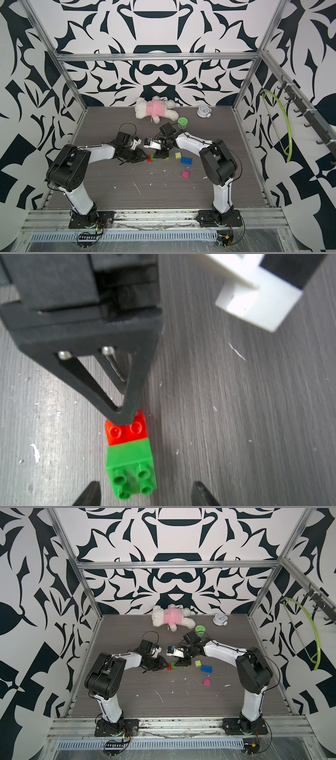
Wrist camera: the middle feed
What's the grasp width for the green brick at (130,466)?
30mm
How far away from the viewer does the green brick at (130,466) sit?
110mm
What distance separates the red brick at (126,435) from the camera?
127mm
